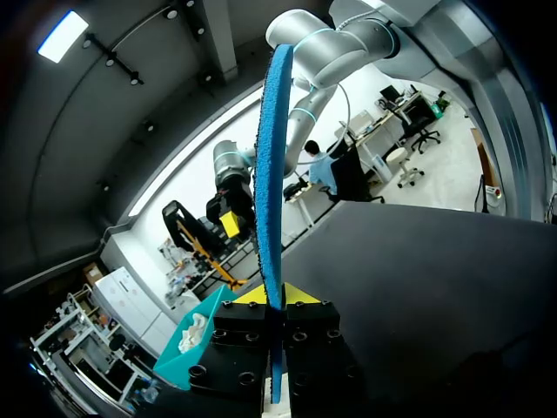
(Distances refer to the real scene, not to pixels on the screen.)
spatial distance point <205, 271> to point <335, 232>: 9 ft
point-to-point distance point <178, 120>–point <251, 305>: 11 ft
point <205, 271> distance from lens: 9 ft
